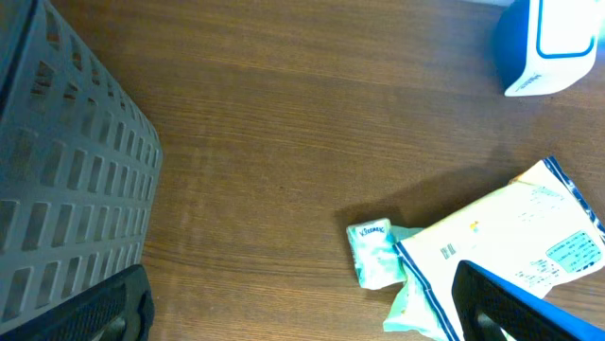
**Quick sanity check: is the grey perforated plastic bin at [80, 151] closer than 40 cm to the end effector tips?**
Yes.

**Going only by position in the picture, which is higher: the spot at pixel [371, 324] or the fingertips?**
The fingertips.

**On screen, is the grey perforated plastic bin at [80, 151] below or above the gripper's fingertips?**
Above.

